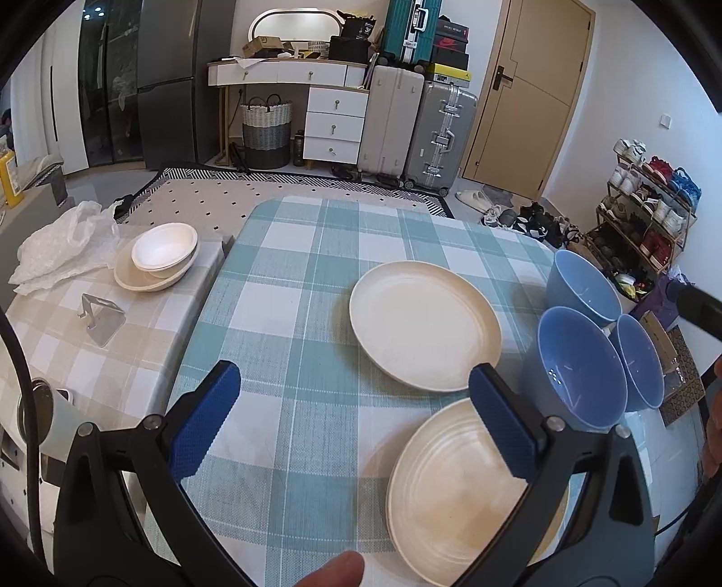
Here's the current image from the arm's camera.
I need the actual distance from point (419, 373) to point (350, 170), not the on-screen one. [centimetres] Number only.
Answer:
200.1
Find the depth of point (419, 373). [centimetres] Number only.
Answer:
34.0
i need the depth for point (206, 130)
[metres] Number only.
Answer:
1.832
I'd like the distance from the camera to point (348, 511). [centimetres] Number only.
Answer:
20.7
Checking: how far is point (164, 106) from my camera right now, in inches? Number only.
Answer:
59.6
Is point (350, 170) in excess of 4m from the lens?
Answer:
No
